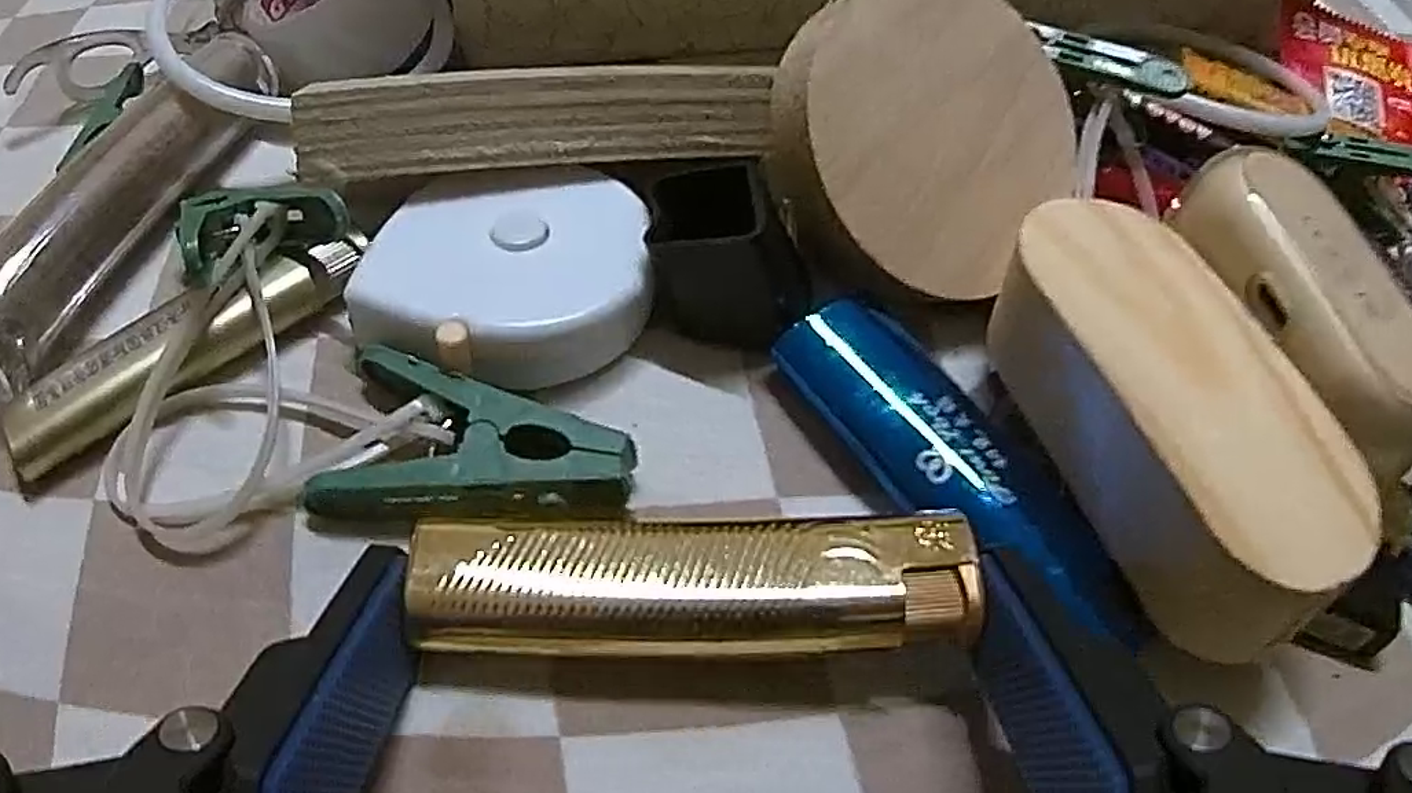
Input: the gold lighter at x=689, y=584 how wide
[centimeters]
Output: 1.9 cm
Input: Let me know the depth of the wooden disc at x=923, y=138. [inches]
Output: 5.9 in
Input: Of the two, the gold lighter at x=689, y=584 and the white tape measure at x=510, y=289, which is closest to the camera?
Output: The gold lighter
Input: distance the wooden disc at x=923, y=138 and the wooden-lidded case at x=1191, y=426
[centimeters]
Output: 7.2 cm
